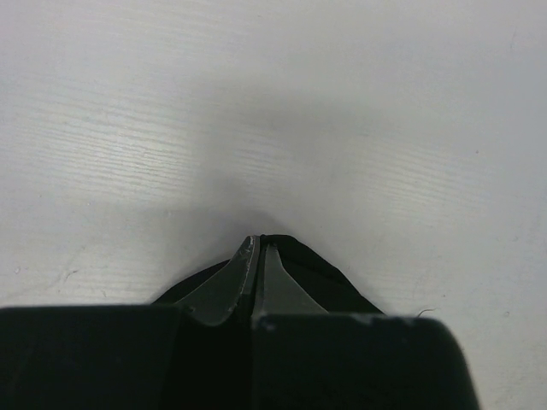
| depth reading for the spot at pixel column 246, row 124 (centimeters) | 18 |
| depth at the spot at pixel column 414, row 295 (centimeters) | 21 |
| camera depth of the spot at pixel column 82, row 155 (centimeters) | 17 |
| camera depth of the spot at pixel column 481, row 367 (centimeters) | 23 |
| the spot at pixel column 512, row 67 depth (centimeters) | 20 |
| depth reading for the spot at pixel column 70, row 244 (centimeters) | 17 |
